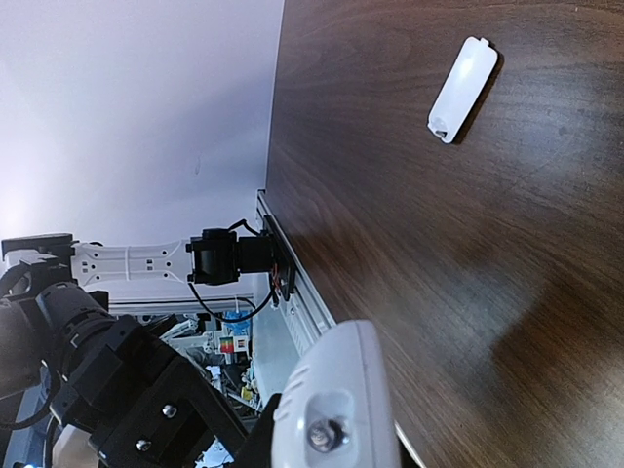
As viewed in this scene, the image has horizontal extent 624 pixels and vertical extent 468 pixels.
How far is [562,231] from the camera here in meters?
0.111

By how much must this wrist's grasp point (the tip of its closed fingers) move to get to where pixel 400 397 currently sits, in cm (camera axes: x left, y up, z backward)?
(-6.2, -7.2, -13.5)

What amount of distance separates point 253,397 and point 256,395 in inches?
0.92

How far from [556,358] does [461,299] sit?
6.7 centimetres

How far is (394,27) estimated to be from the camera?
215 millimetres

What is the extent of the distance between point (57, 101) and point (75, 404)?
0.674 m

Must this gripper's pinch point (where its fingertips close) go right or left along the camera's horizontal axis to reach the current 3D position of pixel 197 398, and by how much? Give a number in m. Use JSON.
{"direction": "left", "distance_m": 0.055}

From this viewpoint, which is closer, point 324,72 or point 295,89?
point 324,72

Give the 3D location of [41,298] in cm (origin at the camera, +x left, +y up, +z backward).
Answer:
(18.9, -4.6, -16.9)

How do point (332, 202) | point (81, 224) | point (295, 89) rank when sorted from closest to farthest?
point (332, 202), point (295, 89), point (81, 224)

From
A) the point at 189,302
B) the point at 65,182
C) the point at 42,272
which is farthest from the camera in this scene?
the point at 189,302

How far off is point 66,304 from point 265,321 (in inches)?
22.02

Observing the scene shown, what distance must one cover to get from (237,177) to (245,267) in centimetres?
24.2

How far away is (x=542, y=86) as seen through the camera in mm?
112

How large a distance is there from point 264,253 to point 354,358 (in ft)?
1.557

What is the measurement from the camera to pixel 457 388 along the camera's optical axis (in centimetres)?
16.9

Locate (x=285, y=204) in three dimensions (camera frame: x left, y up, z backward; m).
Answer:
(0.050, 0.044, -0.527)

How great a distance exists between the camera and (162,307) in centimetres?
75.7

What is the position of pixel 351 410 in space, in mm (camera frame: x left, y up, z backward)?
(-8, -39, -65)

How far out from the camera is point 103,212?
624 mm

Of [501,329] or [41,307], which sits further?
[41,307]

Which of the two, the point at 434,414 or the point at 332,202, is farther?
the point at 332,202

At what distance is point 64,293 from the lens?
0.178 m

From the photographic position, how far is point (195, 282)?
47.8cm

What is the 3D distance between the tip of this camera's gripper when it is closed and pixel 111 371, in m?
0.095

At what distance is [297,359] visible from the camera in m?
0.473

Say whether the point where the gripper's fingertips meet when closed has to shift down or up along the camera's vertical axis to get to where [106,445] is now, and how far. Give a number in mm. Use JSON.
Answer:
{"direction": "down", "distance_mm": 37}
